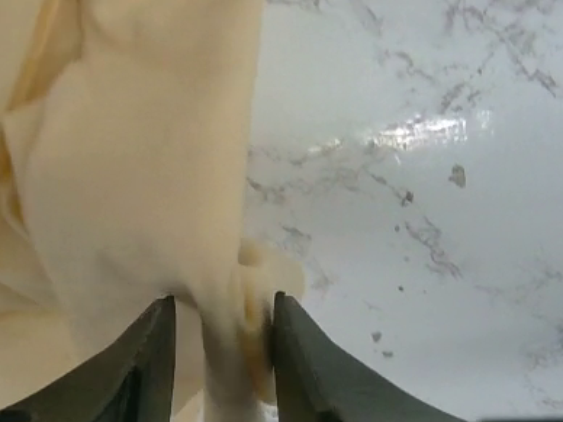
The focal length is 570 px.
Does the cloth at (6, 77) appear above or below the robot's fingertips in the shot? In the shot, the cloth at (6, 77) is above the robot's fingertips.
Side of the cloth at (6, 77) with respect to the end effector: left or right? I'm going with left.
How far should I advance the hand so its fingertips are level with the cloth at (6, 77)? Still 0.084 metres.
